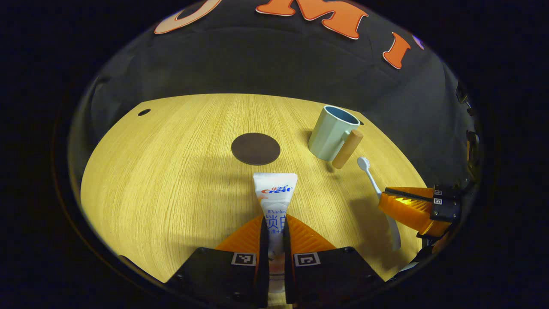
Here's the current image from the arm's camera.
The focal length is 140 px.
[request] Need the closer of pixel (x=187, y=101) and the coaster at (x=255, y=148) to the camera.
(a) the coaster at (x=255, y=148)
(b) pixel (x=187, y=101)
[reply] (a)
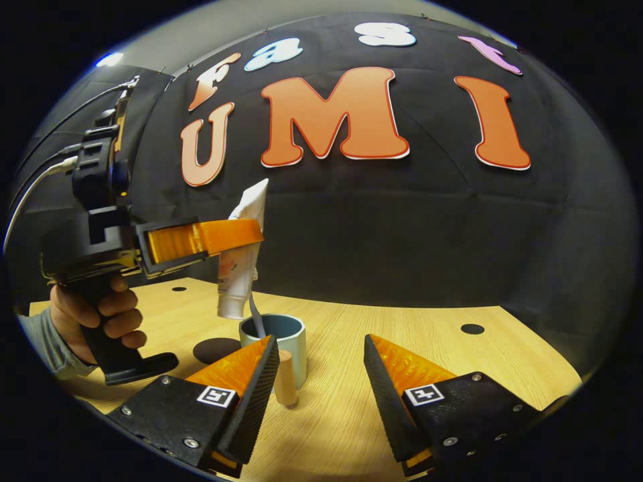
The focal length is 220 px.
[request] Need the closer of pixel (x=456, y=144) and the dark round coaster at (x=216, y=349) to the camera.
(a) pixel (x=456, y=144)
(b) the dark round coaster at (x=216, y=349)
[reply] (b)
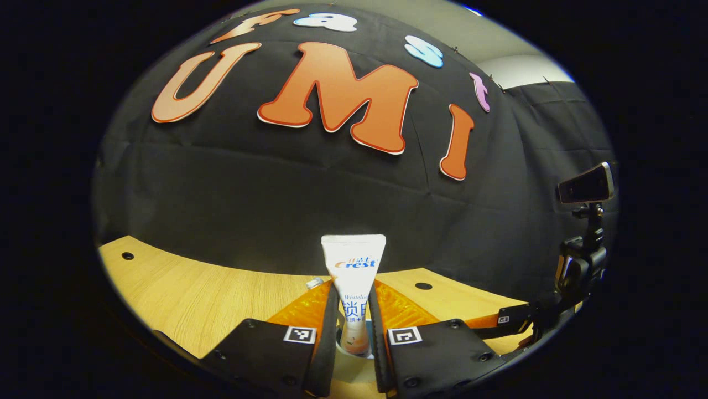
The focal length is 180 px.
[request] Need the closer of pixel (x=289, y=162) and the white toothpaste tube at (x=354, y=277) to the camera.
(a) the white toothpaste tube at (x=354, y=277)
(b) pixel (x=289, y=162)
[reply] (a)
